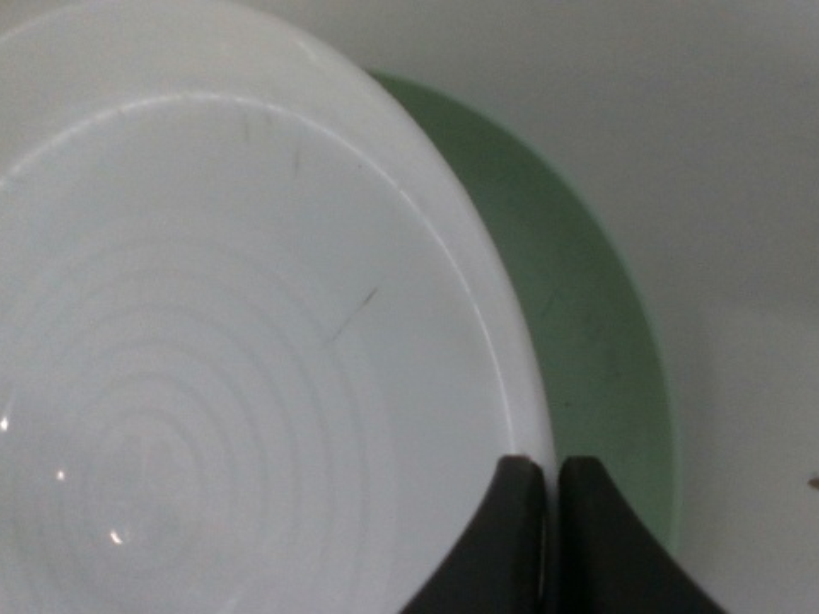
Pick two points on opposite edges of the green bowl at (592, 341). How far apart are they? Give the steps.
Physical size: about 10.7 cm
Edges: (468, 108), (670, 524)
Size in the image = sqrt((670 - 468)^2 + (524 - 108)^2) = 462 px
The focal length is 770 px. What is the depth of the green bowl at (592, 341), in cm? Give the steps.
Depth = focal length * physical size / size in the image = 770 * 10.7 / 462 = 17.8 cm
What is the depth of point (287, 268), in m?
0.151
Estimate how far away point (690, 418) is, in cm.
16.8
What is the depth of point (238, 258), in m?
0.154
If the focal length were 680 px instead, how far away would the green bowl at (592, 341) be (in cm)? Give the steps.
Depth = focal length * physical size / size in the image = 680 * 10.7 / 462 = 15.7 cm
